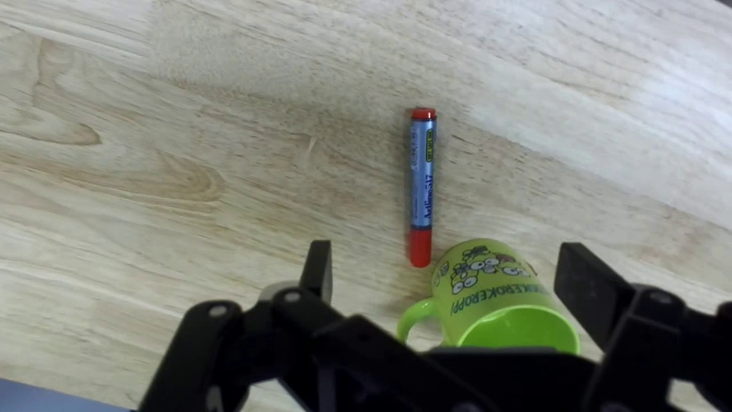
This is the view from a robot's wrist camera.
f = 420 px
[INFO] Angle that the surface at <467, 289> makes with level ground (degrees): 89
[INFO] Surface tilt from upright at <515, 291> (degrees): 1
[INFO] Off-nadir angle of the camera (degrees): 22
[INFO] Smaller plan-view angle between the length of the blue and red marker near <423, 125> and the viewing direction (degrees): 2
